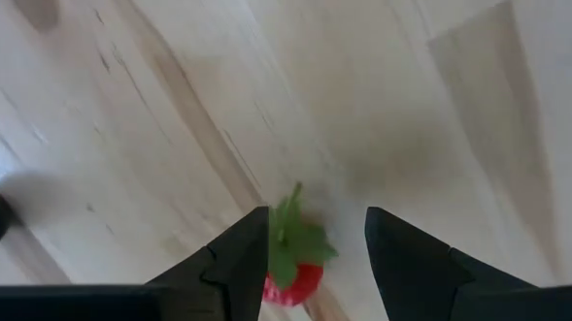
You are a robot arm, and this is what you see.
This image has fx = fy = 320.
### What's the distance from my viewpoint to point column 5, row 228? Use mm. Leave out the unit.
138

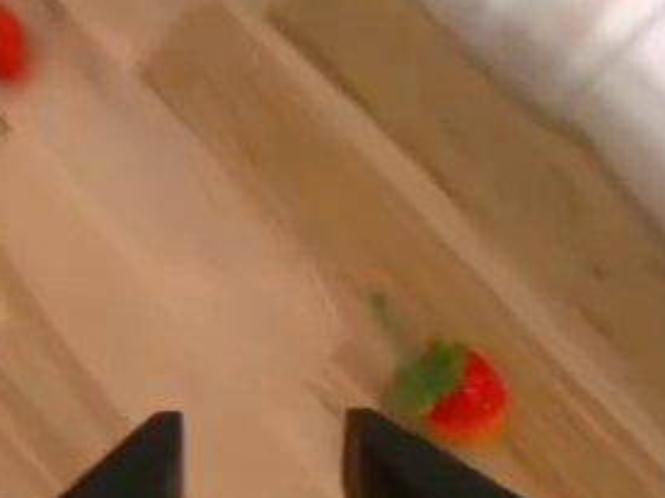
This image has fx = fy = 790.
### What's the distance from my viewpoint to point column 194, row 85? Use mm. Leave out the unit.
267

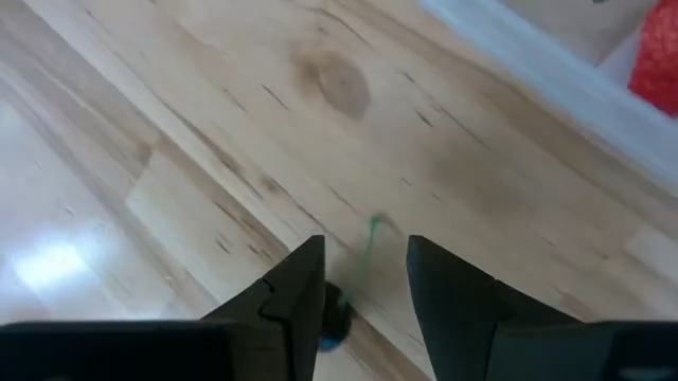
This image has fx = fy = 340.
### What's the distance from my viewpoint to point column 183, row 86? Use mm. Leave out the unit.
156

